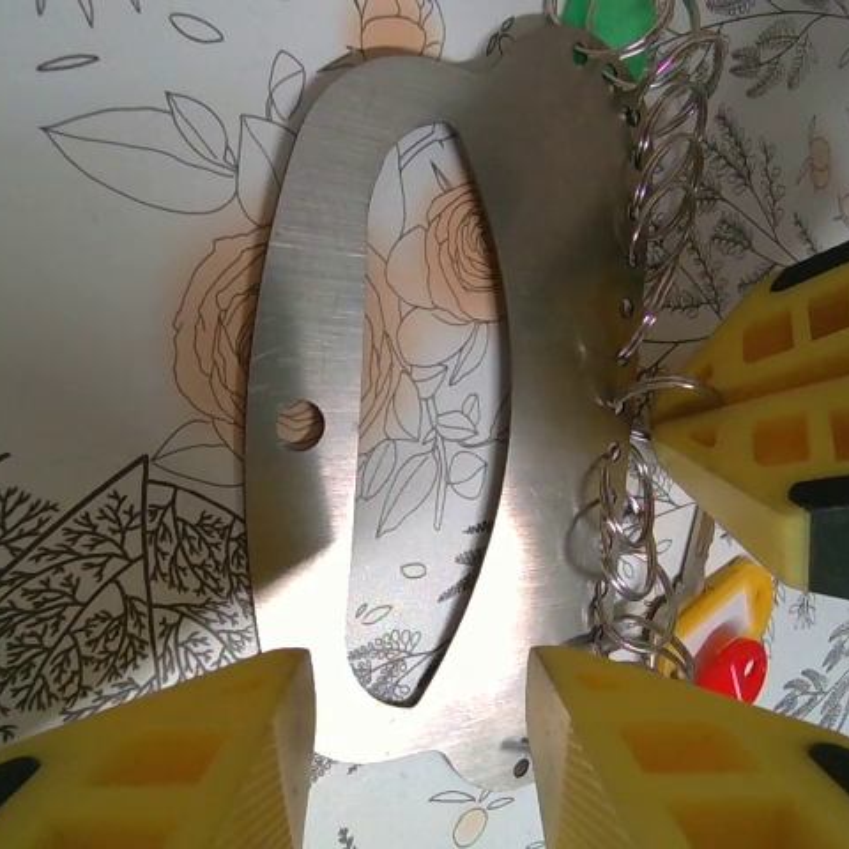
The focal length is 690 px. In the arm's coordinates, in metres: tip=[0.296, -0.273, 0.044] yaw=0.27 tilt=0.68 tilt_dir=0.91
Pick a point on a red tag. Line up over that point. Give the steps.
Red tag: pixel (734, 669)
Spot straight below the gripper: (329, 618)
Error right in the image ≈ 0.110 m
Error up in the image ≈ -0.035 m
Image right, in the arm's axes = (cos(yaw), sin(yaw)) = (cos(0.27), sin(0.27)) = (0.964, 0.267)
Image up, in the arm's axes = (-sin(yaw), cos(yaw)) = (-0.267, 0.964)
Move = error right · image right + error up · image up = 0.110 · (0.964, 0.267) + (-0.035) · (-0.267, 0.964) = (0.115, -0.004) m
Target = tip + move = (0.296, -0.273) + (0.115, -0.004) = (0.411, -0.277) m
Distance to move = √(0.115² + (-0.004)²) = 0.115 m
Lined up already (within 0.02 m)? 0.115 ≥ 0.02, so no
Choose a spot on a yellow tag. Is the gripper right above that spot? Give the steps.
Yellow tag: pixel (722, 602)
Spot straight below the gripper: (329, 618)
Error right in the image ≈ 0.107 m
Error up in the image ≈ -0.017 m, after correcting for the viewing angle (in raw pixels, the point is above the landing spot)
Image right, in the arm's axes = (cos(yaw), sin(yaw)) = (cos(0.27), sin(0.27)) = (0.964, 0.267)
Image up, in the arm's axes = (-sin(yaw), cos(yaw)) = (-0.267, 0.964)
Move = error right · image right + error up · image up = 0.107 · (0.964, 0.267) + (-0.017) · (-0.267, 0.964) = (0.108, 0.012) m
Target = tip + move = (0.296, -0.273) + (0.108, 0.012) = (0.404, -0.261) m
Distance to move = √(0.108² + 0.012²) = 0.109 m
Lined up (within 0.02 m)? 0.109 ≥ 0.02, so no
